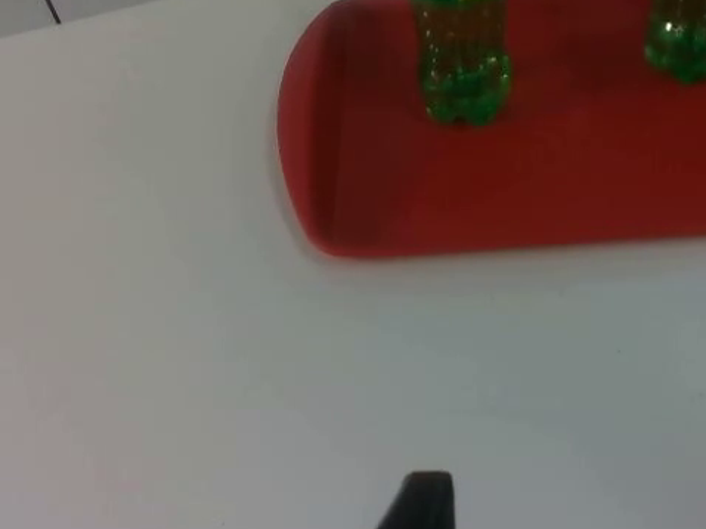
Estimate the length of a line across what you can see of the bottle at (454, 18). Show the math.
Physical span ≈ 5.3 cm
Opposite edges: (416, 20), (504, 16)
Apparent span = √((504 - 416)² + (20 - 16)²) = 88 px
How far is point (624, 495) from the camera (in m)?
0.423
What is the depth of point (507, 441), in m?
0.444
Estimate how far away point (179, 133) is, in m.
0.603
